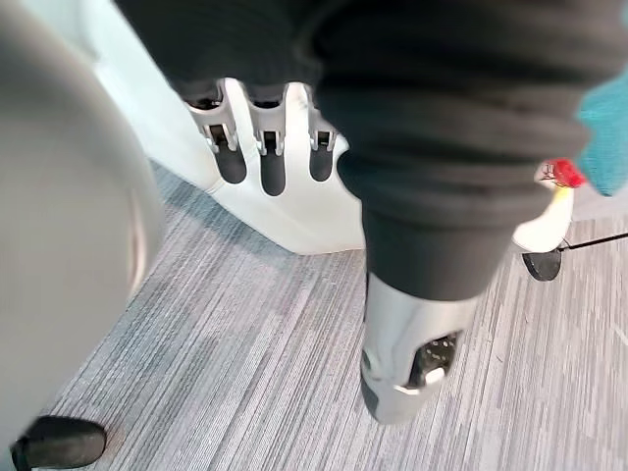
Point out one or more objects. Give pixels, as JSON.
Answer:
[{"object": "cushion", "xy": [606, 131]}]

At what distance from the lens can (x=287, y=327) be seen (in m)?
0.676

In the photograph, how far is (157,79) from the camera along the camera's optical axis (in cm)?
29.5

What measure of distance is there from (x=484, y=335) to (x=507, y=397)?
0.825 ft

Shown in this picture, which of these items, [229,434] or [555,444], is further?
[555,444]

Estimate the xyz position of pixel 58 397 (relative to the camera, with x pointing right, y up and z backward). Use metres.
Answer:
(-0.418, -0.248, -0.470)

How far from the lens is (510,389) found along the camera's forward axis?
1067mm

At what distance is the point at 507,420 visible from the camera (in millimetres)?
1034

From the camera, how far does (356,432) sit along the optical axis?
72.5 centimetres

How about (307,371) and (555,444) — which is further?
(555,444)

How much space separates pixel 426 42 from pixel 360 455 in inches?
34.52

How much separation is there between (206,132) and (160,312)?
1.709 feet

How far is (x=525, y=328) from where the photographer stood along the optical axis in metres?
1.172

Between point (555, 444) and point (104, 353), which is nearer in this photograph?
point (104, 353)

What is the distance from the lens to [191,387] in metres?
0.568

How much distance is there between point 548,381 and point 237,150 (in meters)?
1.564

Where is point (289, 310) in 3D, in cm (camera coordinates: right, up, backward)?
(-7.1, -15.7, -68.4)

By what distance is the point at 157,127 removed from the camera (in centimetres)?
37.0
